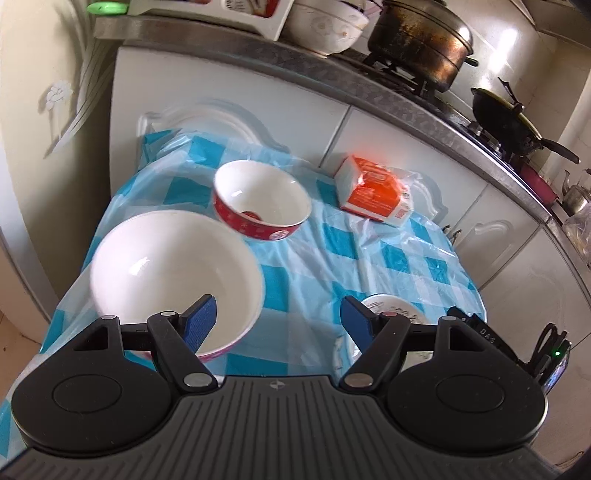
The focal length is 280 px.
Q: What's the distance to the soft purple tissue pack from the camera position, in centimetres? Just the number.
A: Not in the image
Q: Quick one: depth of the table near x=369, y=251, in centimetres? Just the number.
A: 39.8
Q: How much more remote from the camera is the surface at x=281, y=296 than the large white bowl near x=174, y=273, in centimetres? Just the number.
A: 6.3
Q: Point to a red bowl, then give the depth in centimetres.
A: x=262, y=201, 34.4 centimetres
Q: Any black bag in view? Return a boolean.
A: False
